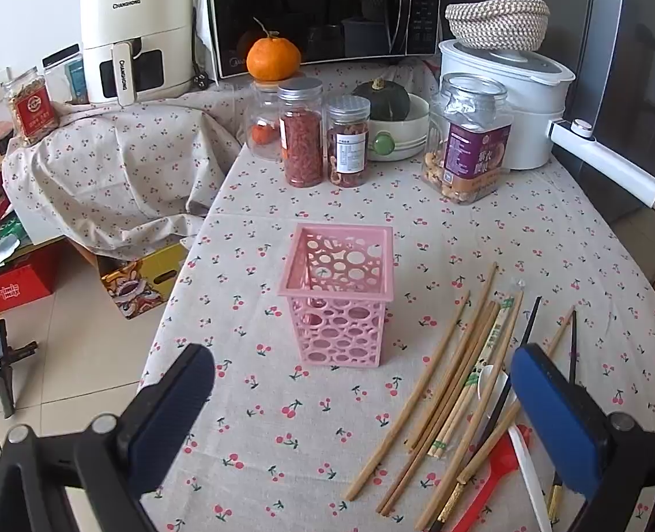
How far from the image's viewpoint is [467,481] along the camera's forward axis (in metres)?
0.201

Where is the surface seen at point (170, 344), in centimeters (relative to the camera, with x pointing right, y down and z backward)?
(-15.6, 7.8, -32.2)

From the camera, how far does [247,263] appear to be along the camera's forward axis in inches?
15.65

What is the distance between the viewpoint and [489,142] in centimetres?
39.7

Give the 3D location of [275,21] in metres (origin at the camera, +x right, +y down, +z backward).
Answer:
(-0.101, -0.420, -0.506)

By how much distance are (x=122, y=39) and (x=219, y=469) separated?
665 mm

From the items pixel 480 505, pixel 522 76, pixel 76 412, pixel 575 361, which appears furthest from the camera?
pixel 76 412

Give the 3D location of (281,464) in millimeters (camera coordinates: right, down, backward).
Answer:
(-38, 152, -239)

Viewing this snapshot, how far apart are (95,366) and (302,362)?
2.010ft

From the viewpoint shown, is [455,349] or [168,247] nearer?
[455,349]

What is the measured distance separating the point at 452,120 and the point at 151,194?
0.562 meters

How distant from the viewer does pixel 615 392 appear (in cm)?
23.9

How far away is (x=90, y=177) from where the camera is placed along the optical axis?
55.5 centimetres

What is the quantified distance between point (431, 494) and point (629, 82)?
0.796 meters

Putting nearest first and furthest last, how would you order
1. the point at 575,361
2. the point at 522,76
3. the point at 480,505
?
the point at 480,505 < the point at 575,361 < the point at 522,76

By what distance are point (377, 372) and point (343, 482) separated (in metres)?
0.103

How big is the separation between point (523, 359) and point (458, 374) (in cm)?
20.1

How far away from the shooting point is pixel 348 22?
547 millimetres

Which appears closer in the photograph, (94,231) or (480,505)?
(480,505)

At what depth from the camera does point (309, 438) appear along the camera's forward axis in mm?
255

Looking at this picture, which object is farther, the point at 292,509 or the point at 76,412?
the point at 76,412

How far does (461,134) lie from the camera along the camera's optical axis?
39.2 centimetres

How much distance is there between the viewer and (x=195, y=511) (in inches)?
8.17
